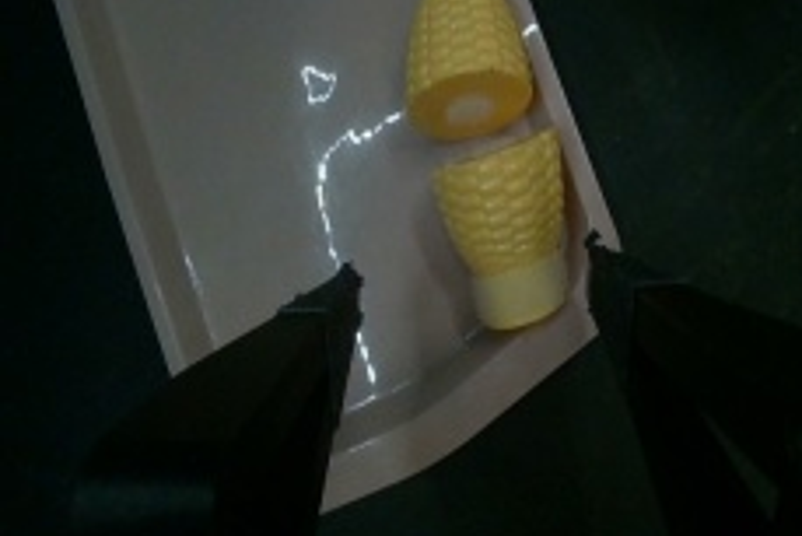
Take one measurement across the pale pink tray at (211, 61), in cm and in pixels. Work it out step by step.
True span: about 15.3 cm
Edge pixels: (107, 167), (531, 12)
Span in the image = sqrt((531 - 107)^2 + (167 - 12)^2) = 451 px
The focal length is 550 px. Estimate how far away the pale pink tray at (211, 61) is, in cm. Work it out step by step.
Depth = focal length * true span / span in the image = 550 * 15.3 / 451 = 18.7 cm
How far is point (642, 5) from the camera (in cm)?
18.0
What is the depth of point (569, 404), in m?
0.179
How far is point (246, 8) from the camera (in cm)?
19.9
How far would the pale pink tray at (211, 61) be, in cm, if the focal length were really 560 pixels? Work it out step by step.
Depth = focal length * true span / span in the image = 560 * 15.3 / 451 = 19.0 cm
